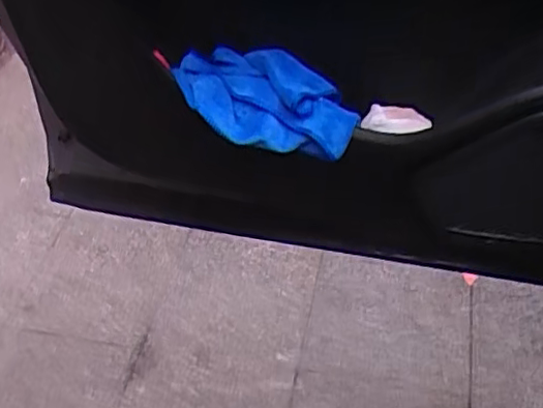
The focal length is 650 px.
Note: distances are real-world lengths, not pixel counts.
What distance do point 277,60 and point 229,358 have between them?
2.150ft

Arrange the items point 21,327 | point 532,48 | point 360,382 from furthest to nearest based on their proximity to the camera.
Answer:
point 21,327 > point 360,382 > point 532,48

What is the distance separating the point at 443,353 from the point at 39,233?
93.2cm

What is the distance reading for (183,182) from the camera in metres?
0.942

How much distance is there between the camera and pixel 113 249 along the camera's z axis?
1471 millimetres

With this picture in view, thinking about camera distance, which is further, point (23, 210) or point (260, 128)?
point (23, 210)

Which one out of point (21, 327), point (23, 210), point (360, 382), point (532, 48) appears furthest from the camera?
point (23, 210)

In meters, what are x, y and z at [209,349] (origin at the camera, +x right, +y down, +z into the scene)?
(-0.120, 0.281, 1.248)

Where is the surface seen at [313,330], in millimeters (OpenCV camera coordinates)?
(83, 248, 1270)

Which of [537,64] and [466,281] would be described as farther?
[466,281]

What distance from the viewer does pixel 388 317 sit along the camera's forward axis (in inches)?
51.17

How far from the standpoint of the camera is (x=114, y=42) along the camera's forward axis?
2.855 feet

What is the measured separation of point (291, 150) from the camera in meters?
0.754

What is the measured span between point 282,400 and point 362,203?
0.520 meters

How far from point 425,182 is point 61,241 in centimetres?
103.8

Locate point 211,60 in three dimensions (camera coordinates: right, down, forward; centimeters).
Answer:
(-7.2, -17.3, 77.9)

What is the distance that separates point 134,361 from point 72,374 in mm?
119

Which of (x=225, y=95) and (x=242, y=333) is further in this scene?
(x=242, y=333)

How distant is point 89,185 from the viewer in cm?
106.7

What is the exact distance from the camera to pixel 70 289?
1.374 metres

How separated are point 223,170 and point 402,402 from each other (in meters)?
0.595

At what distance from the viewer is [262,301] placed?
132.5 cm

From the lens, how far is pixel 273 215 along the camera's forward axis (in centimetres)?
89.9
